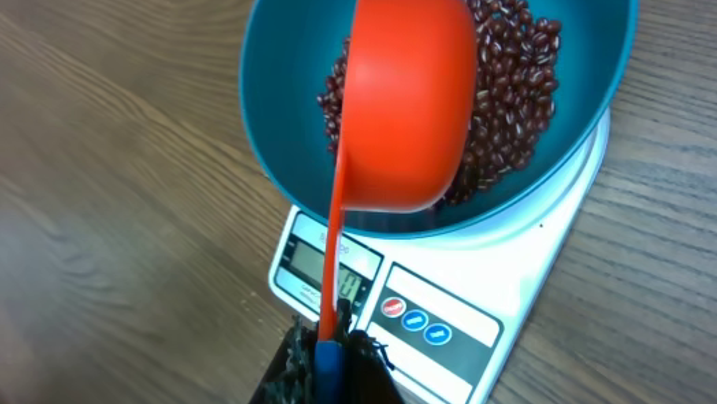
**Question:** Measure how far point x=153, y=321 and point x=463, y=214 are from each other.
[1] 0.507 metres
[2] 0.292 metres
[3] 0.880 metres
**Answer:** 2

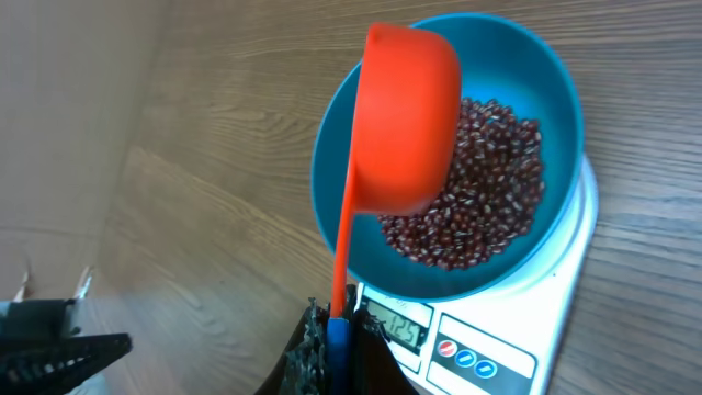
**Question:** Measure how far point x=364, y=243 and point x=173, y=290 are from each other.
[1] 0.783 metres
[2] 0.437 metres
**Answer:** 2

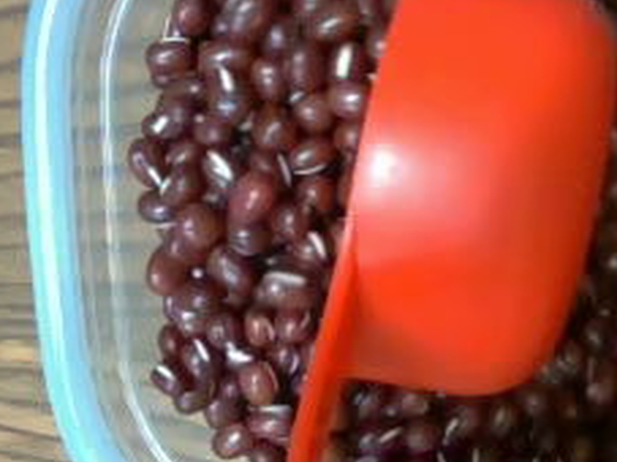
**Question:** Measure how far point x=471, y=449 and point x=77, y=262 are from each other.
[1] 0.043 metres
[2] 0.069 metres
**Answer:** 2

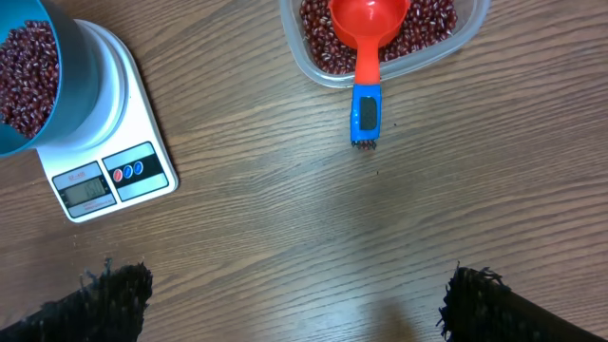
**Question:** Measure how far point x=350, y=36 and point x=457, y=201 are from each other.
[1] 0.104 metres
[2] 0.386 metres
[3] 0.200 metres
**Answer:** 3

